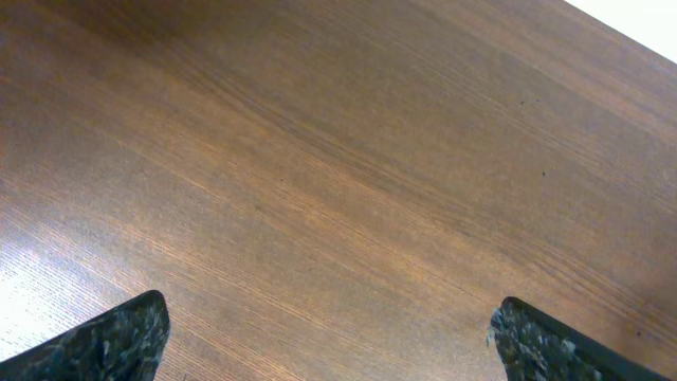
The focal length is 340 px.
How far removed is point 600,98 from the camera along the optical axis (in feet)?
1.63

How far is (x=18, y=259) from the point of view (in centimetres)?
33.7

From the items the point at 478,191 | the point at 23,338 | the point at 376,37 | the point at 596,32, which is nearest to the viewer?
the point at 23,338

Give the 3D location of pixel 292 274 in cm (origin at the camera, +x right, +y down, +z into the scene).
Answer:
(-5.1, 9.1, 37.4)

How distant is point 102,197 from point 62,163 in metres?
0.06

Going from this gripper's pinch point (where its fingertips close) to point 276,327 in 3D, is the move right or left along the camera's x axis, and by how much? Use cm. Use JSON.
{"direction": "left", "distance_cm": 6.5}

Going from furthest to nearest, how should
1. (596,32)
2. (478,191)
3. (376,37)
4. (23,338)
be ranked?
1. (596,32)
2. (376,37)
3. (478,191)
4. (23,338)

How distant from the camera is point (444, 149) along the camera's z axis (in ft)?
1.44

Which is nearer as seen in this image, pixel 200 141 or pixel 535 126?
pixel 200 141

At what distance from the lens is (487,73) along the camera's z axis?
0.48 metres

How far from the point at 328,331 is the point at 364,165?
7.58 inches

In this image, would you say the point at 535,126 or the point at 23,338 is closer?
the point at 23,338

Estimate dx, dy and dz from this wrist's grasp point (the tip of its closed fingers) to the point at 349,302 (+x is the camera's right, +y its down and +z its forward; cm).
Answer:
(1.2, 8.8, 28.2)

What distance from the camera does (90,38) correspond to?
1.316ft

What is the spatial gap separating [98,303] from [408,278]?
1.063 feet

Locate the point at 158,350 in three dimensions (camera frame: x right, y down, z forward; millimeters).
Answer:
(-48, 42, 89)

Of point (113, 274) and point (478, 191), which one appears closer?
point (113, 274)

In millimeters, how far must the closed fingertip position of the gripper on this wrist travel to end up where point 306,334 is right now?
294

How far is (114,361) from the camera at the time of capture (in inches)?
2.84

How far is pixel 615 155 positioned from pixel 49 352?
2.008 ft

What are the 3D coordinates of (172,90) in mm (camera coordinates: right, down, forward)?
(-196, -118, 402)

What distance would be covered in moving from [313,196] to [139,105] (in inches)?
8.90

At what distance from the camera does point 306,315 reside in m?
0.37

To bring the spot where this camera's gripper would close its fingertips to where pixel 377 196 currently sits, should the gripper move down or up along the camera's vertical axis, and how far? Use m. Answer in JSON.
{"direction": "up", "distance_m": 0.028}

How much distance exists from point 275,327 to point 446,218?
0.23 meters

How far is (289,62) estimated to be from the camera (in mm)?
434

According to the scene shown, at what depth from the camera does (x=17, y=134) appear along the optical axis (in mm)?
364
